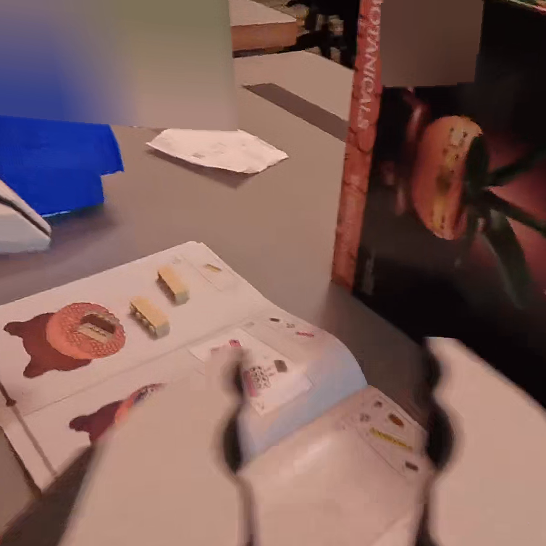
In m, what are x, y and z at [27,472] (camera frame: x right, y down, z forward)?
(-0.118, 0.101, 0.248)

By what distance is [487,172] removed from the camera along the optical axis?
251 mm

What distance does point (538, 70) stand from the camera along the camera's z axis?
220 millimetres

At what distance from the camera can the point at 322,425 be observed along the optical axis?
0.27m

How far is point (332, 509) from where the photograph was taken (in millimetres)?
226

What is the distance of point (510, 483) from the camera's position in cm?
7.2

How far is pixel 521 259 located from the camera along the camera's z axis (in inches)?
9.63

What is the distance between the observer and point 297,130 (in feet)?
2.06

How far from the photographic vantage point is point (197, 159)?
20.84 inches

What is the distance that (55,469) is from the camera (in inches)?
9.61
